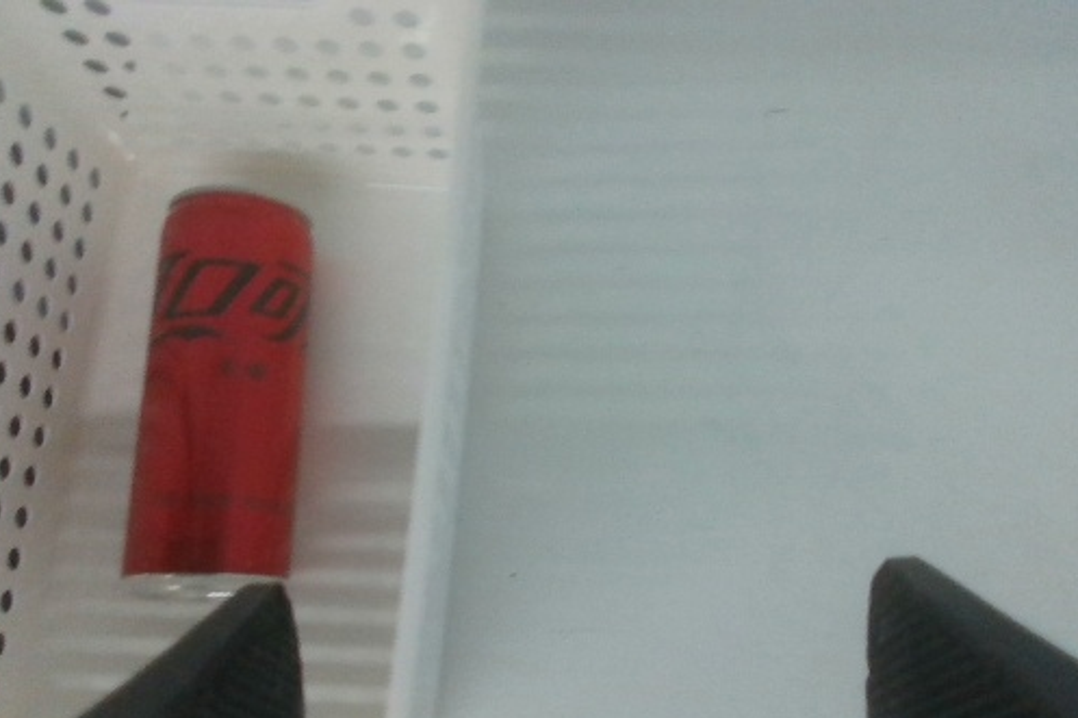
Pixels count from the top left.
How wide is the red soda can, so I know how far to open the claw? Roughly 2.1 inches
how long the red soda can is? Roughly 5.2 inches
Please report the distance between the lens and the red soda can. Roughly 13.1 inches
